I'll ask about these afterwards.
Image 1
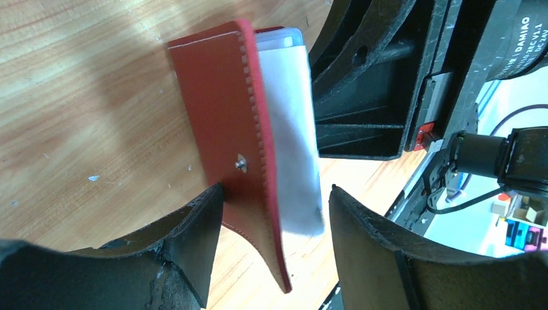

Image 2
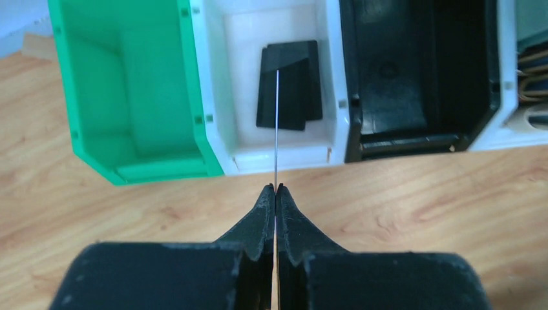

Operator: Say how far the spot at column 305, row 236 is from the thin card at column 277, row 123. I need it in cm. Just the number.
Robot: 22.4
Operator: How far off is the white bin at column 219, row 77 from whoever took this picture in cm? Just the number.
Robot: 25.7
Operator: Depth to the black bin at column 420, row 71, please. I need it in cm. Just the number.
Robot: 29.2
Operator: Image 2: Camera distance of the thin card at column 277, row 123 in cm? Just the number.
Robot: 29.8
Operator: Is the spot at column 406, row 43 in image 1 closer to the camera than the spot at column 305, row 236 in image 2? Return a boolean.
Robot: false
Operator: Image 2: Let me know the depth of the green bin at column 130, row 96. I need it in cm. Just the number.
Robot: 31.1
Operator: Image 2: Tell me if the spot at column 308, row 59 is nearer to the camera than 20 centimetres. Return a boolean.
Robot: false
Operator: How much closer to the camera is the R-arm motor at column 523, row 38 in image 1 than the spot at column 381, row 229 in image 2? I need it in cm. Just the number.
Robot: 20.0
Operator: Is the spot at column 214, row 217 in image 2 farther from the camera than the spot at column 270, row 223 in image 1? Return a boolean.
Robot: true
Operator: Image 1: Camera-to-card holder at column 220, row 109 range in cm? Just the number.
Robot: 12.1
